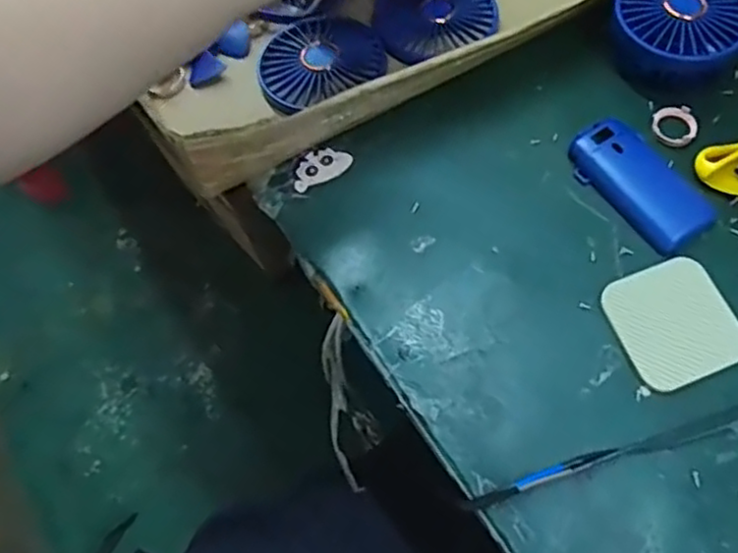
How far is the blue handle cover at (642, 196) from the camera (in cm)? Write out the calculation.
Edges: (582, 131), (695, 237)
Physical size ≈ 9.5 cm
Apparent size = √((695 - 582)² + (237 - 131)²) = 155 px
Focal length ≈ 680 px
Distance from the camera = focal length × physical size / apparent size = 680 × 9.5 / 155 = 41.7 cm
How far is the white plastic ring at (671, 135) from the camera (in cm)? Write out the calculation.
Edges: (650, 127), (698, 127)
Physical size ≈ 3.2 cm
Apparent size = 698 - 650 = 48 px
Distance from the camera = focal length × physical size / apparent size = 680 × 3.2 / 48 = 45.3 cm
